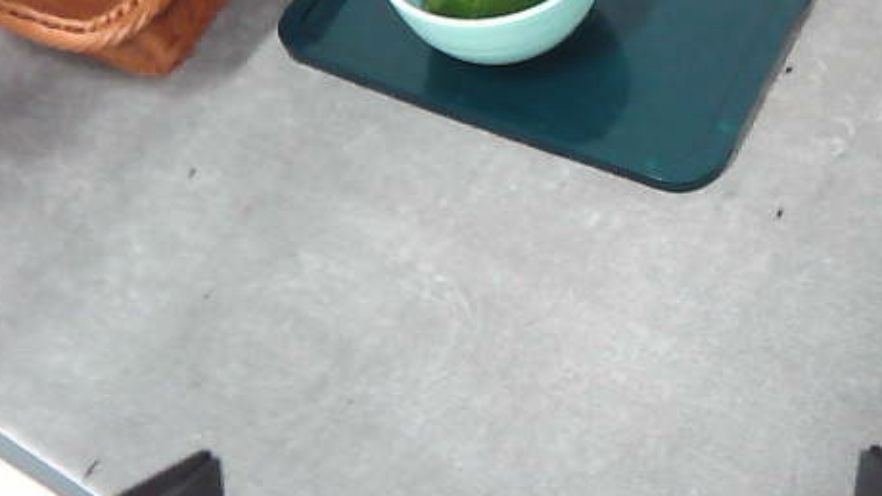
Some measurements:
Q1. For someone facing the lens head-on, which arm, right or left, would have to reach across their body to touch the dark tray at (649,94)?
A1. Right

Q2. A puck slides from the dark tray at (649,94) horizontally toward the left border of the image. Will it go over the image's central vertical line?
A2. Yes

